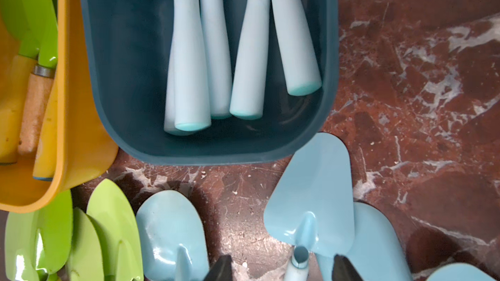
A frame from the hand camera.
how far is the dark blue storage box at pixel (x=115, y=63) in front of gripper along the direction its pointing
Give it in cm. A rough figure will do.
Close to 11 cm.
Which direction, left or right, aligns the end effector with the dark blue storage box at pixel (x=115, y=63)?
Should be left.
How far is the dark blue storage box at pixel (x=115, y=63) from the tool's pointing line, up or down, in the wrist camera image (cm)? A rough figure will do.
Shift 5 cm up to line up.
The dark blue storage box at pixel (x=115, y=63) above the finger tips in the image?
Yes.
